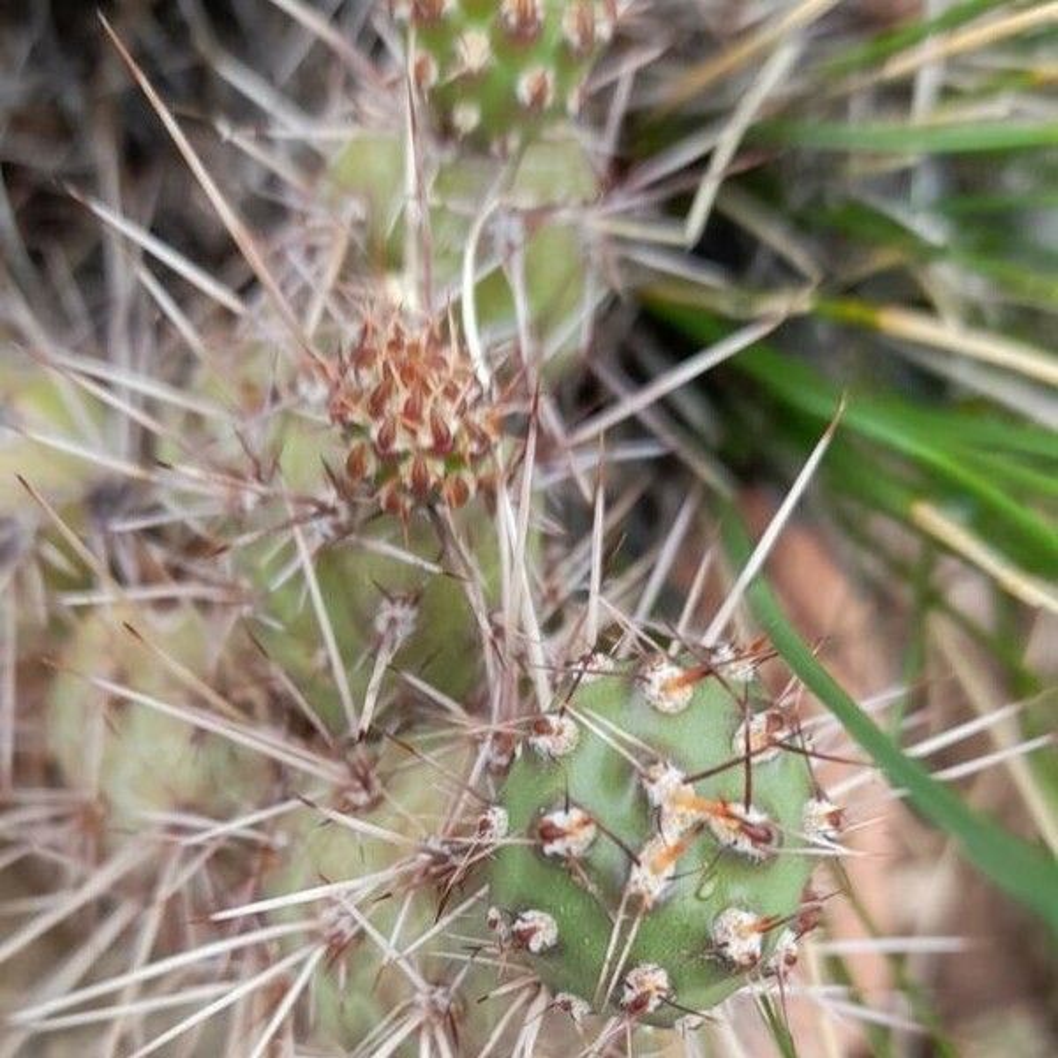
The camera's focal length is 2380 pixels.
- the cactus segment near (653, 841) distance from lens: 17 centimeters
